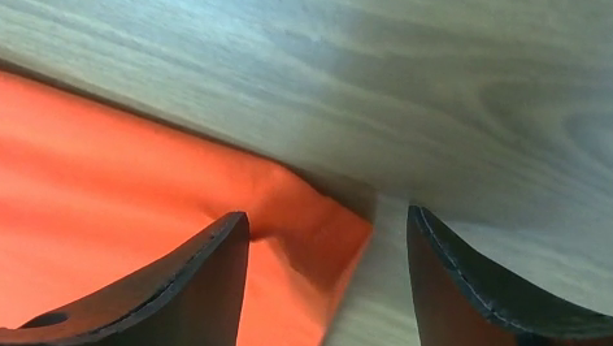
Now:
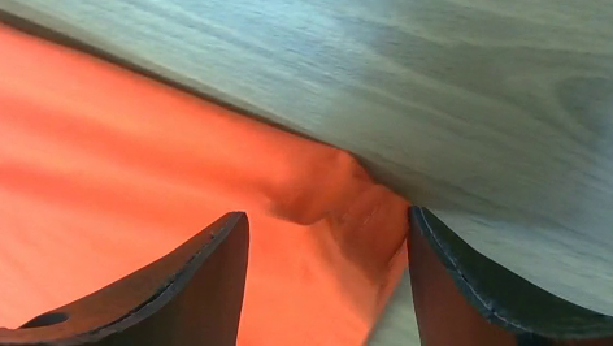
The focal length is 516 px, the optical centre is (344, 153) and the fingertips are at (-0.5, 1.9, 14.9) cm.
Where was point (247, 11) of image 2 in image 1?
[177, 27]
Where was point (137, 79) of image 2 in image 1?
[68, 99]
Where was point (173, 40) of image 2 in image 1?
[104, 59]
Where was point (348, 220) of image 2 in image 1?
[295, 231]
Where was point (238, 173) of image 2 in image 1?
[179, 190]
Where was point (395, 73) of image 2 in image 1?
[326, 84]
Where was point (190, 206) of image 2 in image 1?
[132, 225]
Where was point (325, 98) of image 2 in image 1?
[260, 111]
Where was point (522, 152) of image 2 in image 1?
[454, 156]
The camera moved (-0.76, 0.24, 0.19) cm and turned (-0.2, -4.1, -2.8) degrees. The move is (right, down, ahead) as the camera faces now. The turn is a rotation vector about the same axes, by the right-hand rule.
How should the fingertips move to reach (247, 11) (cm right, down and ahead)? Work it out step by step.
Match in image 1: (177, 27)
Lens distortion: small
With the camera's turn undone = (177, 27) rotated by (0.2, 4.1, 2.8) degrees = (223, 21)
Disparity in x = 223 - 247 = -24 px
Pixels from centre = 223 - 344 = -121 px
Depth = (focal length × move right - pixels from centre × move ahead) / disparity = (516 × (-0.76) - (-121) × 0.19) / (-24) = (-392.16 - (-22.99)) / (-24) = -369.17 / (-24) = 15.4 cm
Right of the camera = (x - centre x) × depth / focal length = (247 - 344) × 15.4 / 516 = -2.9 cm
Down from the camera = (y - centre y) × depth / focal length = (11 - 153) × 15.4 / 516 = -4.2 cm
From the fingertips = (right, down, depth) - fingertips = (-2.9, -4.2, 15.4) - (-0.5, 1.9, 14.9) = (-2.4, -6.1, 0.5) cm
Would closing now pinch that exact spot? no
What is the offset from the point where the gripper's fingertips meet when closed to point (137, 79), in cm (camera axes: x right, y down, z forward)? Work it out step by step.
Match in image 1: (68, 99)
Lens distortion: small
With the camera's turn undone = (68, 99) rotated by (0.2, 4.1, 2.8) degrees = (117, 87)
Disparity in x = 117 - 137 = -20 px
Pixels from centre = 117 - 344 = -227 px
Depth = (focal length × move right - pixels from centre × move ahead) / disparity = (516 × (-0.76) - (-227) × 0.19) / (-20) = (-392.16 - (-43.13)) / (-20) = -349.03 / (-20) = 17.5 cm
Right of the camera = (x - centre x) × depth / focal length = (137 - 344) × 17.5 / 516 = -7.0 cm
Down from the camera = (y - centre y) × depth / focal length = (79 - 153) × 17.5 / 516 = -2.5 cm
From the fingertips = (right, down, depth) - fingertips = (-7.0, -2.5, 17.5) - (-0.5, 1.9, 14.9) = (-6.5, -4.4, 2.6) cm
Would closing now pinch that exact spot? no
